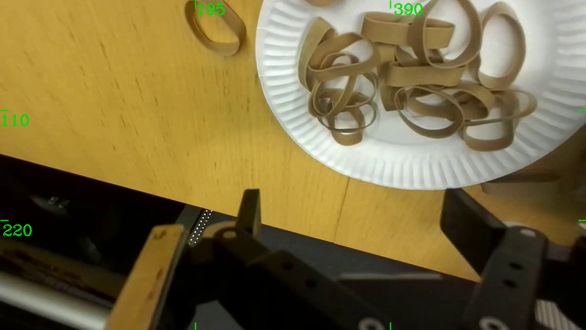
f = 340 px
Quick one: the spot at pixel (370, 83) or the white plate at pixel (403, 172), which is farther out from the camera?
white plate at pixel (403, 172)
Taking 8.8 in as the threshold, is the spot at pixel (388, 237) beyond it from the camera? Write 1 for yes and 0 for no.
1
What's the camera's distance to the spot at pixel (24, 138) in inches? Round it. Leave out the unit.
19
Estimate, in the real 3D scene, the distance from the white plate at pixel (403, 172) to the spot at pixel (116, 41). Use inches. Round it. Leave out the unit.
11
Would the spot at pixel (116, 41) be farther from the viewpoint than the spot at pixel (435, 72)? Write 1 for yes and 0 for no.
1
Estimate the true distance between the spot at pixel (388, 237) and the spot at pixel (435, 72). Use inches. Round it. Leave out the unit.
9
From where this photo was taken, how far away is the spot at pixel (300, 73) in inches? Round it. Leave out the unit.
10
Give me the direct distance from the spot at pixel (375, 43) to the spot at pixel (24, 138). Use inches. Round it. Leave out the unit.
21
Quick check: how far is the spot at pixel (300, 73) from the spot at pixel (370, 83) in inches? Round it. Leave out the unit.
2
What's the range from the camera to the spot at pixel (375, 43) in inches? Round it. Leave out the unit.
9
